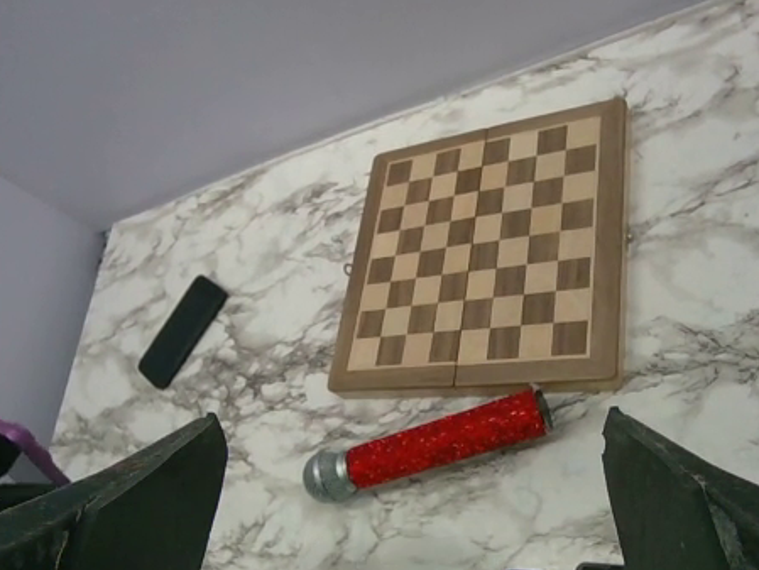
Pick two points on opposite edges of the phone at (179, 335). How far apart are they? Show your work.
True size ≈ 14.3 cm
Endpoints: (149, 380), (213, 285)
Apparent size = sqrt((213 - 149)^2 + (380 - 285)^2) = 115 px
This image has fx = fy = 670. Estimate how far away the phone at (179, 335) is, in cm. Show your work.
Depth = focal length * true size / apparent size = 670 * 14.3 / 115 = 83.3 cm
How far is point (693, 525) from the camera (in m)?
0.095
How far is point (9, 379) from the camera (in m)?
0.894
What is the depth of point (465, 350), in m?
0.602
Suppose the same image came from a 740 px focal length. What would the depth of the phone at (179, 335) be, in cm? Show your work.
Depth = focal length * true size / apparent size = 740 * 14.3 / 115 = 92.0 cm
